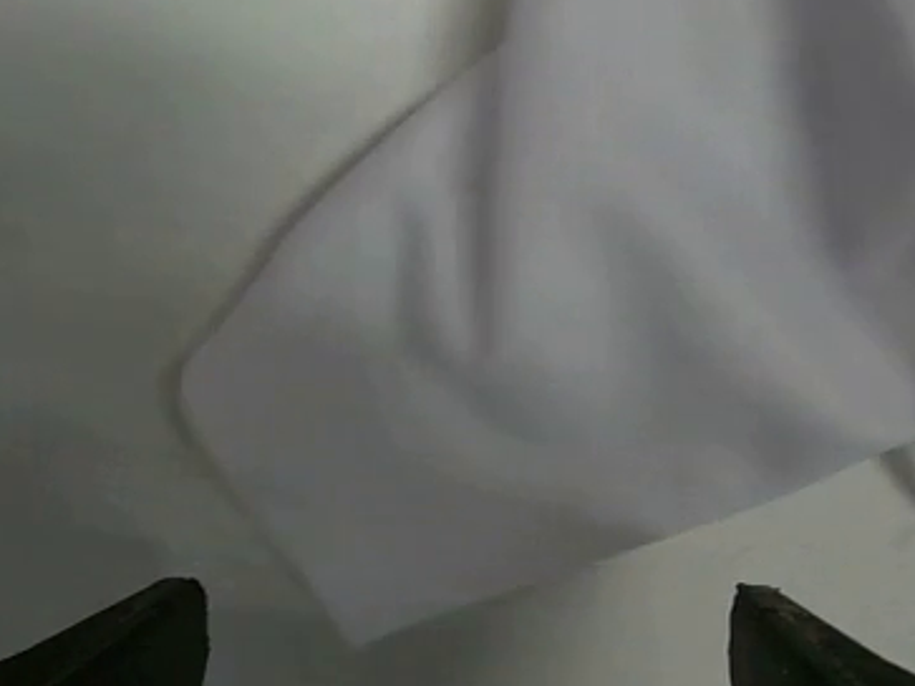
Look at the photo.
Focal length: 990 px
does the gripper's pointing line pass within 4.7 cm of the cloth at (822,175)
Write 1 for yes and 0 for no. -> 0
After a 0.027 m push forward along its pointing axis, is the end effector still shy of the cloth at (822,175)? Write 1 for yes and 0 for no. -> 1
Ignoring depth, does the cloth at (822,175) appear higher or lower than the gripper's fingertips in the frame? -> higher
